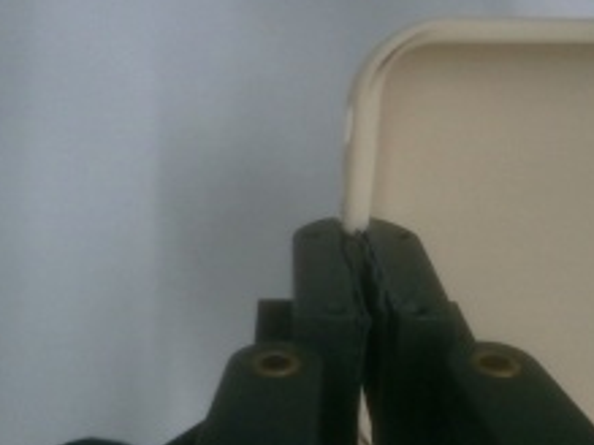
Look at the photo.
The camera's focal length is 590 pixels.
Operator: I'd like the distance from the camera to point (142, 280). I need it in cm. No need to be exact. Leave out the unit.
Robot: 17
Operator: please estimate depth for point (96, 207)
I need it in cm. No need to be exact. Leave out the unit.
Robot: 18
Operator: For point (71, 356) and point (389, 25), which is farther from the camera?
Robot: point (389, 25)
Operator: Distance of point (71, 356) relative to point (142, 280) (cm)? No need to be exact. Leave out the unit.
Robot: 3
